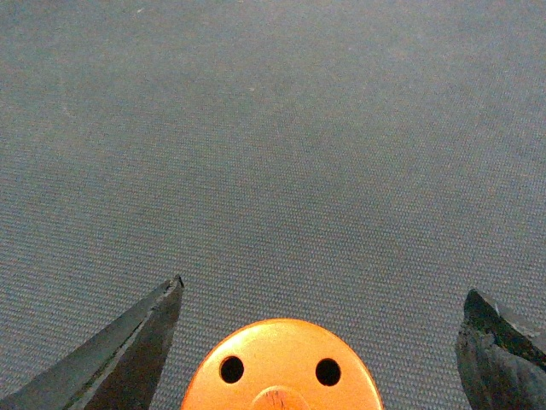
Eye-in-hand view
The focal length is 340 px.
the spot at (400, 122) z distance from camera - 23.6 cm
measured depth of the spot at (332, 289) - 16.7 cm
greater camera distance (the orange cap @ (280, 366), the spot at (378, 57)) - The spot at (378, 57)
